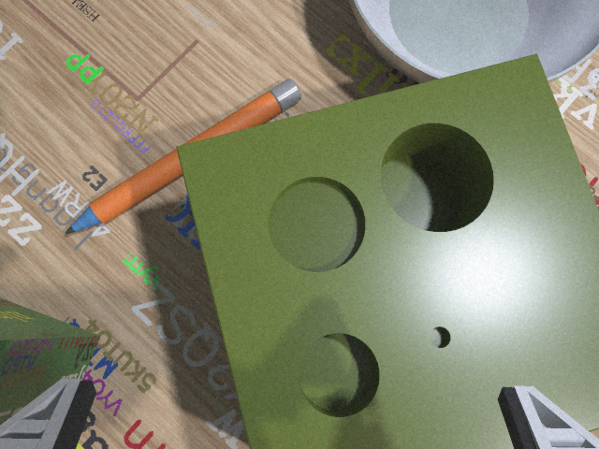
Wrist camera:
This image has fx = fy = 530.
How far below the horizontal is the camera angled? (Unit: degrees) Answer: 79°.
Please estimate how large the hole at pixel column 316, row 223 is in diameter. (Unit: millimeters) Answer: 31 millimetres.
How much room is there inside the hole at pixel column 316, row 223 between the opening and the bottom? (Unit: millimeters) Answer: 5 millimetres.
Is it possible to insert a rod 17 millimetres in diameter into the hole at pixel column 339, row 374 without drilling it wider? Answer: Yes.
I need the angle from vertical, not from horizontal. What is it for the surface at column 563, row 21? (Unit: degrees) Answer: 43°.
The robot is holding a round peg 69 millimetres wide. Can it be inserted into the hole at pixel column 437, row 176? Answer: No.
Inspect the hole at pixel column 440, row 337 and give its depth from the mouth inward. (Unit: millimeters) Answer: 5 millimetres.
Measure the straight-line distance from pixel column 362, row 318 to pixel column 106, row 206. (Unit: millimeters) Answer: 135 millimetres.
